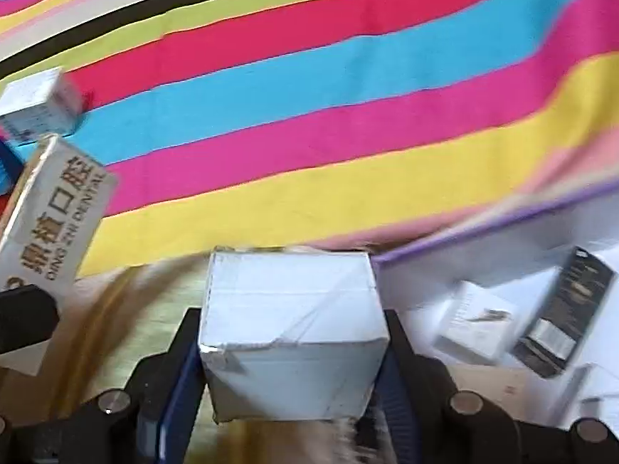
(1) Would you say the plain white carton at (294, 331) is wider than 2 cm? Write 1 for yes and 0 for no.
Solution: 1
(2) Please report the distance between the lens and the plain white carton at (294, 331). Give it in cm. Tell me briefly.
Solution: The camera sees the plain white carton at (294, 331) at a depth of 9.4 cm.
